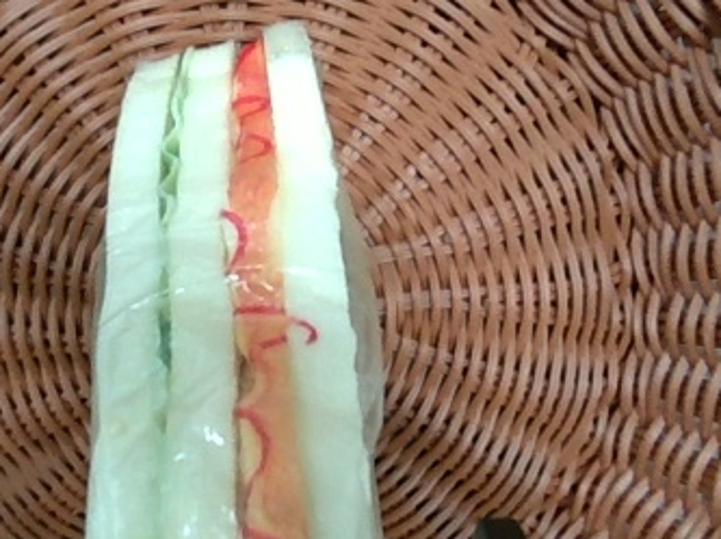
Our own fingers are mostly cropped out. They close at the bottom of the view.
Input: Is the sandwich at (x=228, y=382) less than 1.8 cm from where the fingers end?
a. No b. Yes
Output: a.
